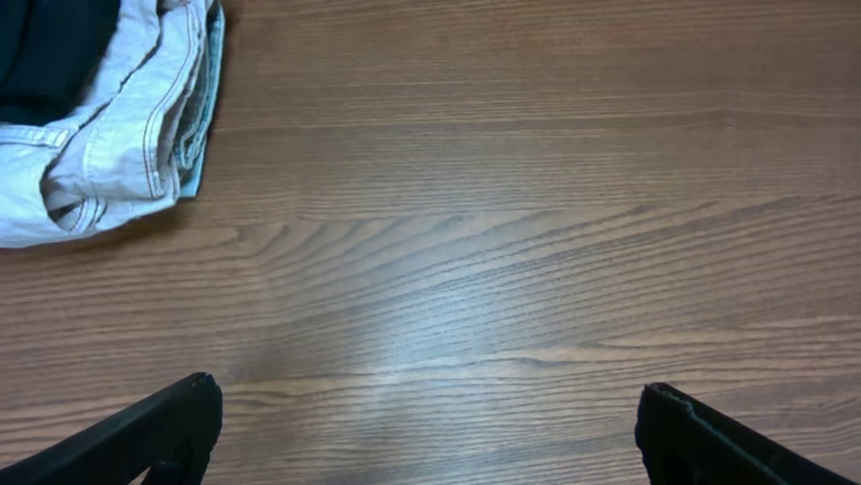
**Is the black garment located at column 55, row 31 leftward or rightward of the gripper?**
left

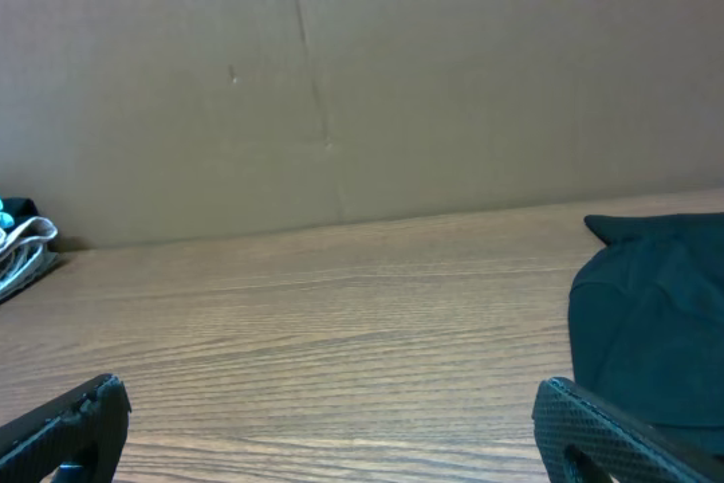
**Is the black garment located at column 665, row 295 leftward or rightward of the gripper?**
right

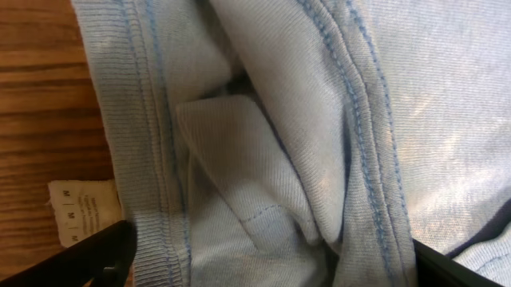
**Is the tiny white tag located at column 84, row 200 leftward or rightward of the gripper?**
left

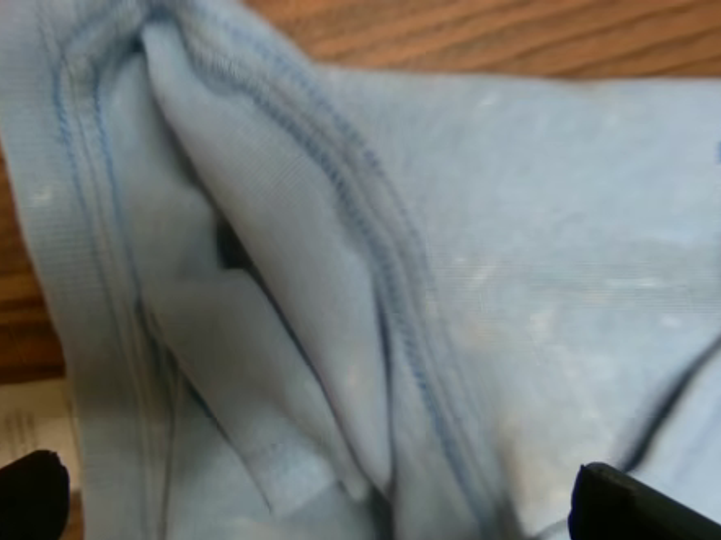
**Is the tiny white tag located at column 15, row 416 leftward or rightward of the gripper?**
left

